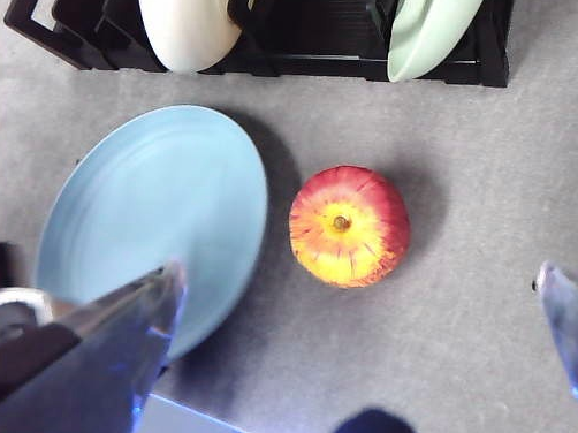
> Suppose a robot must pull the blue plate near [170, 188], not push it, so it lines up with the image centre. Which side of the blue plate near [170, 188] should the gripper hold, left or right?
Right
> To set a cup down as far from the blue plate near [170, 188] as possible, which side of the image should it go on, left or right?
Right
